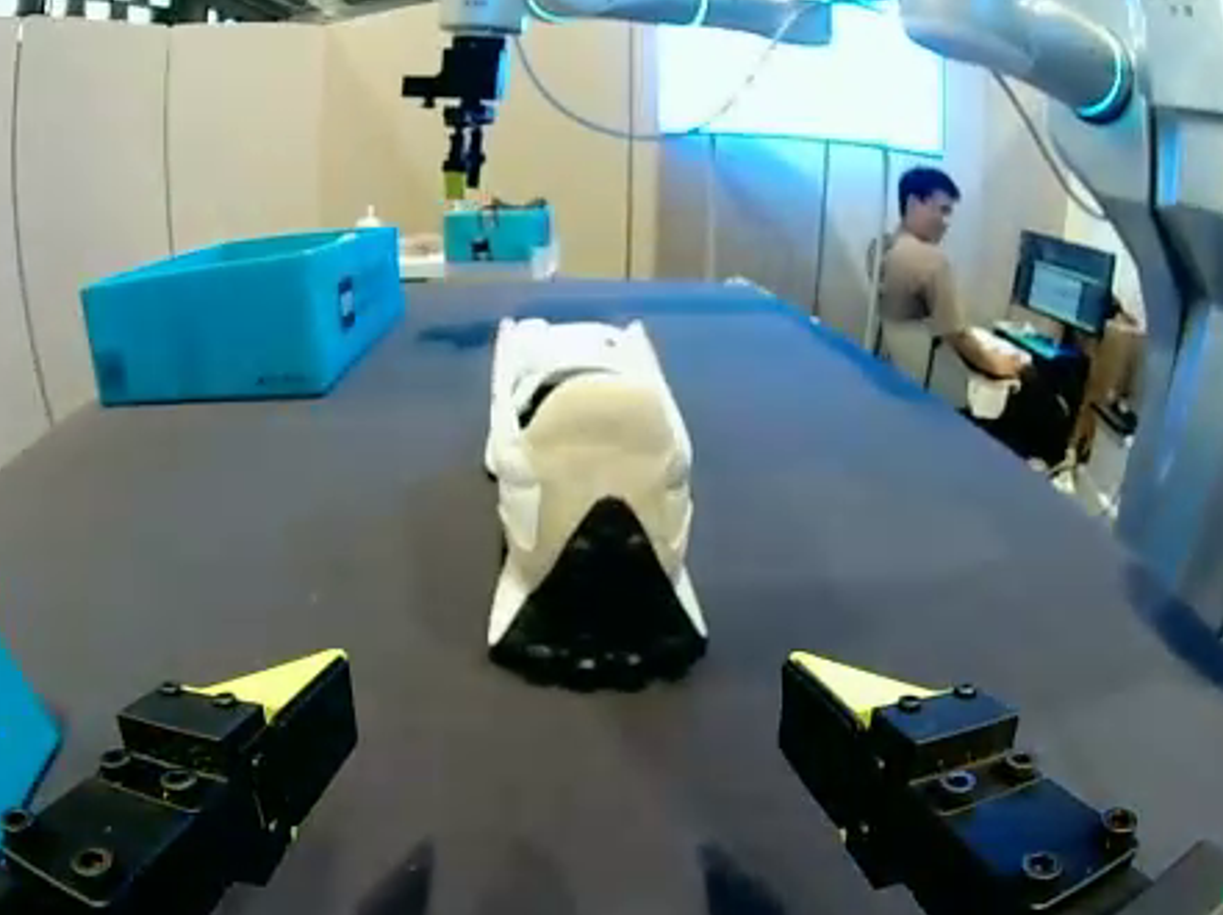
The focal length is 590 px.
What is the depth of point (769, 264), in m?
2.220
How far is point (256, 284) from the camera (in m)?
0.476
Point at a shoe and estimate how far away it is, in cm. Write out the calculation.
Location: (583, 458)
Endpoints: (498, 504), (692, 501)
Size in the image = √((692 − 498)² + (504 − 501)²) = 194 px
True size ≈ 7.5 cm
Distance from the camera = focal length × true size / size in the image = 590 × 7.5 / 194 = 22.8 cm
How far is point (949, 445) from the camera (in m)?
0.449
